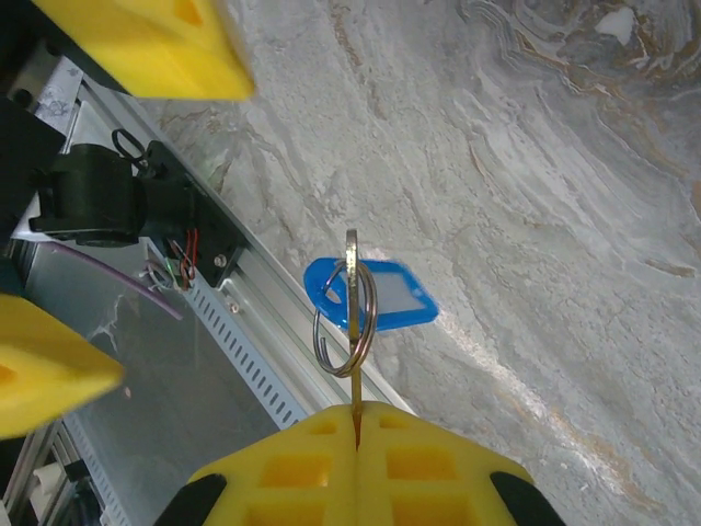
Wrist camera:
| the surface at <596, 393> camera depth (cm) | 26.9 |
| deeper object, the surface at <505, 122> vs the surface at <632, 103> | surface at <505, 122> |
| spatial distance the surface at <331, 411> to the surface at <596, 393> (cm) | 24.8 |
